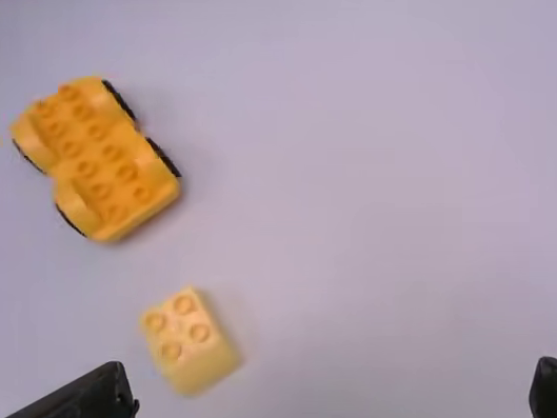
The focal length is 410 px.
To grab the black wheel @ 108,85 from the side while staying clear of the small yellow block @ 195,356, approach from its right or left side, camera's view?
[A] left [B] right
[A] left
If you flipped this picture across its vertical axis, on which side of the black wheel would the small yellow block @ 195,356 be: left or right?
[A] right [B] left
[B] left
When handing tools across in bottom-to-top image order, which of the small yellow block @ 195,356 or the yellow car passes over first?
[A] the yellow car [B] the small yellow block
[B] the small yellow block
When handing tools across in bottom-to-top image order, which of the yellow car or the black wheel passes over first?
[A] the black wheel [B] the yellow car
[B] the yellow car
